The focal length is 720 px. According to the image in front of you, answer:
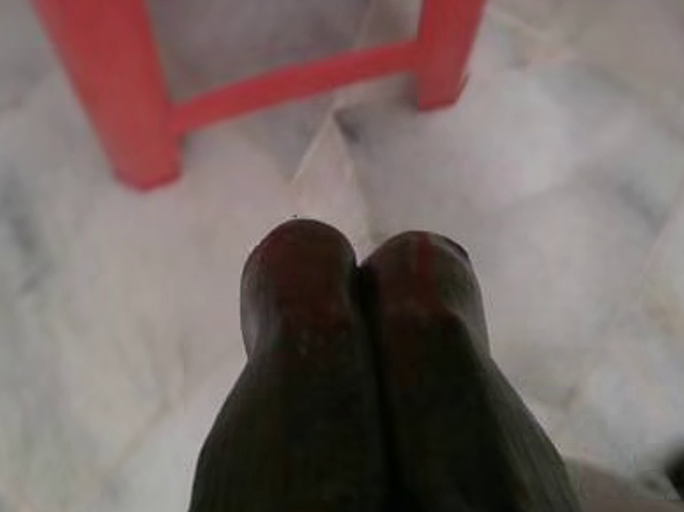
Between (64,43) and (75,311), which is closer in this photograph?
(64,43)

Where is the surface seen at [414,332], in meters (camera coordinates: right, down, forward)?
(0.007, 0.007, 0.069)

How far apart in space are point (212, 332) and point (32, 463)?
0.640 feet

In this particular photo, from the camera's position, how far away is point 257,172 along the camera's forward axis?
665 mm

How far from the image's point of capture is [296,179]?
2.185 ft

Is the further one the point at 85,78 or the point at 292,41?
the point at 292,41

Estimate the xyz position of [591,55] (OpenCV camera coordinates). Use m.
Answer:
(0.240, -0.194, 0.705)

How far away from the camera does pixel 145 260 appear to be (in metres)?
0.649

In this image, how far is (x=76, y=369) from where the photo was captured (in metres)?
0.634

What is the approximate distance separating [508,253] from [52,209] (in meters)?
0.423

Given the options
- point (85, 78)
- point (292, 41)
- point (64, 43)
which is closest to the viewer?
point (64, 43)

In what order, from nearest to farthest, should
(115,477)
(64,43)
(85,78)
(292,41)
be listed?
(64,43) < (85,78) < (115,477) < (292,41)

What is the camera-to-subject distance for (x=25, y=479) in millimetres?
619

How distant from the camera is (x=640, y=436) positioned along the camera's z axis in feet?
2.151

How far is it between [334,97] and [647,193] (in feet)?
1.007

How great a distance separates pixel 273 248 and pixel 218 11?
647 mm

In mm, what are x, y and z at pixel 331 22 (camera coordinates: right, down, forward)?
(-11, -225, 688)

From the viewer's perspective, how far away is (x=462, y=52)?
0.570 metres

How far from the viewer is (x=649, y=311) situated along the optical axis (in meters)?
0.672

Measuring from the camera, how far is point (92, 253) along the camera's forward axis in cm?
64.8

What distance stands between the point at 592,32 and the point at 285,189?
0.339 metres

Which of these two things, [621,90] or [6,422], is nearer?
[6,422]

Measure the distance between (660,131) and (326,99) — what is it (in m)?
0.319
